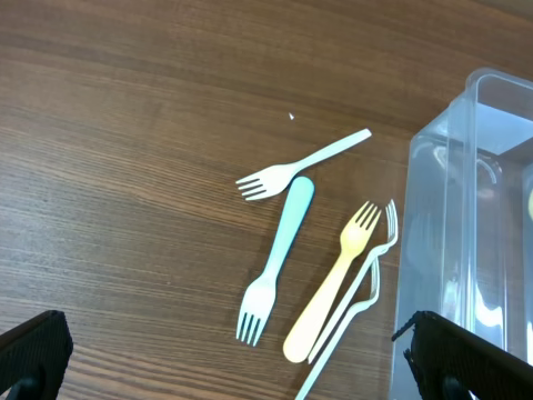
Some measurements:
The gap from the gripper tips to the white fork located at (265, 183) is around 249mm.
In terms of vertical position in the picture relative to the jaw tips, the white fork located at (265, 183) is further up.
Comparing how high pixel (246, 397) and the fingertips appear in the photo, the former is lower.
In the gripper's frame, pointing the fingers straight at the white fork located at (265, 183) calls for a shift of 23mm to the right and 62mm down.
